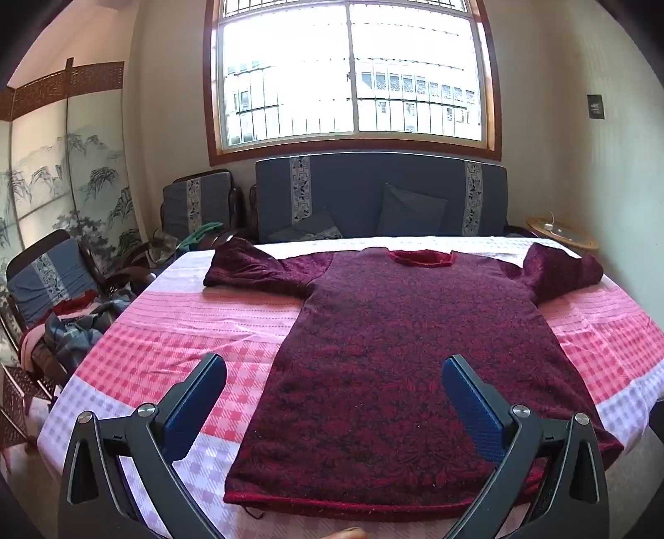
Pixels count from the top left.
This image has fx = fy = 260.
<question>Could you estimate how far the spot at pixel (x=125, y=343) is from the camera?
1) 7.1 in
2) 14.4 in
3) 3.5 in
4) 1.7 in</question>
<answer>2</answer>
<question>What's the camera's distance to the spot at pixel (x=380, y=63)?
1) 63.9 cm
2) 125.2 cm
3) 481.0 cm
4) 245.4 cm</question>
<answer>2</answer>
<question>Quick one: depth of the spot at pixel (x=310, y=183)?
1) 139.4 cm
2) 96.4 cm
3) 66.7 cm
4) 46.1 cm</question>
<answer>1</answer>
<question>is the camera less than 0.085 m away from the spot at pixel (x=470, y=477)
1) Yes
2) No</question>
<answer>2</answer>
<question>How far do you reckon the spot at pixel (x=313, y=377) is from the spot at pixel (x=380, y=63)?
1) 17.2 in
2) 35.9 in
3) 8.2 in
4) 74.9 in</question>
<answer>4</answer>
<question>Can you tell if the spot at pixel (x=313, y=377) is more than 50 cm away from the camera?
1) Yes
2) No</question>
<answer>2</answer>
